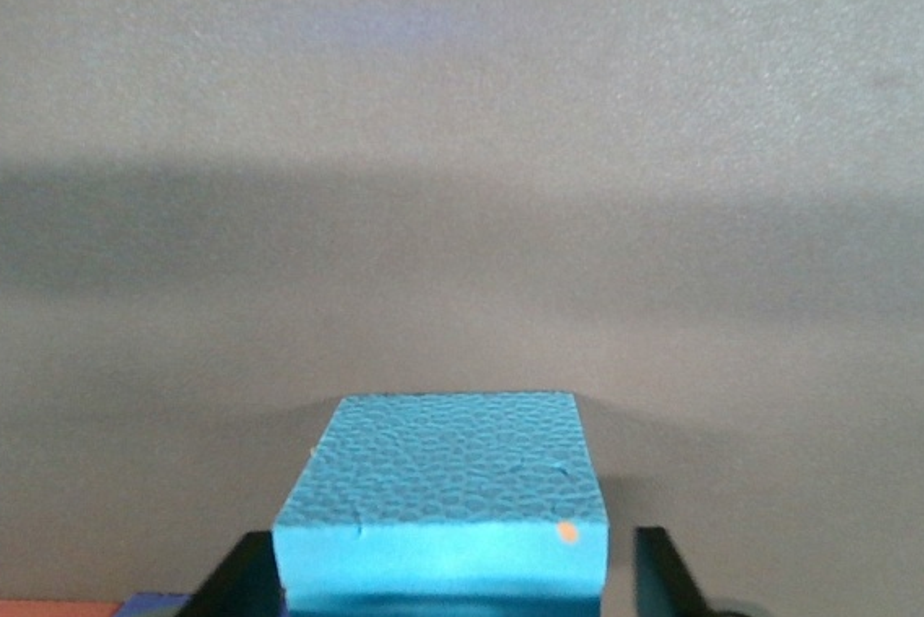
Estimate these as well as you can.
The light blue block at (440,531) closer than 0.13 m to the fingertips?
yes
